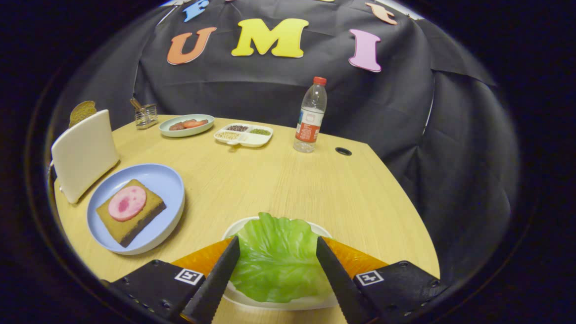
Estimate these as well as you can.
How far back from the lens is the greens at pixel (x=277, y=257)? Answer in cm. A rough figure will do.
13
What depth does the camera see point (x=183, y=260) at? Answer in cm. A rough figure will do.
7
please estimate depth for point (x=304, y=203)
Answer in cm. A rough figure will do.
27
Which of these two is further from the camera: point (x=322, y=129), point (x=231, y=185)?
point (x=322, y=129)
Compute the depth of point (x=357, y=129) in camera coordinates. Answer in cm. A rough figure will do.
73
Report the depth value at point (x=354, y=67). Answer in cm. A rough figure will do.
56
I'd like the distance from the camera to point (x=375, y=113). Answer in cm. A rough figure will do.
66
If I drew a straight line from point (x=183, y=260) to the greens at pixel (x=277, y=257), how long would it be? Answer in cm. A rough figure will do.
9
